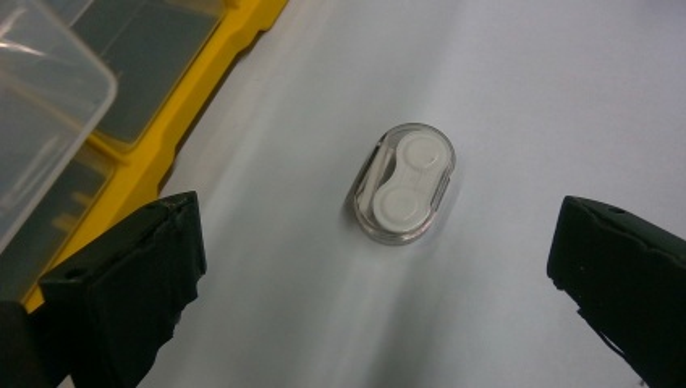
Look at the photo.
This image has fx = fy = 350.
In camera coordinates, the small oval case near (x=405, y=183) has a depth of 17.2 centimeters.
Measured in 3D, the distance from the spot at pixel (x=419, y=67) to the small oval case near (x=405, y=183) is 9.2 centimeters.
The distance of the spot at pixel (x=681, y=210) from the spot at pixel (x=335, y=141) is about 17.7 centimeters.
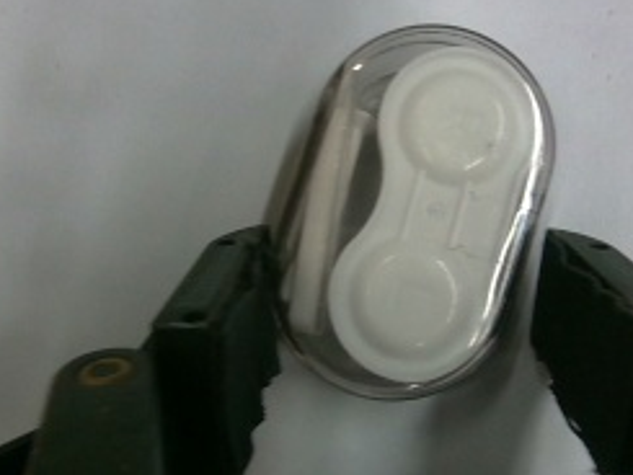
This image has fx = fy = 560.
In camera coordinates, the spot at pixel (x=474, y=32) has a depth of 11.2 centimeters.
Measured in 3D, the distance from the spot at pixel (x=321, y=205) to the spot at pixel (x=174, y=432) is 4.0 centimeters.
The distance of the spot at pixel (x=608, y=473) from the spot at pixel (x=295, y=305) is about 5.0 centimeters.
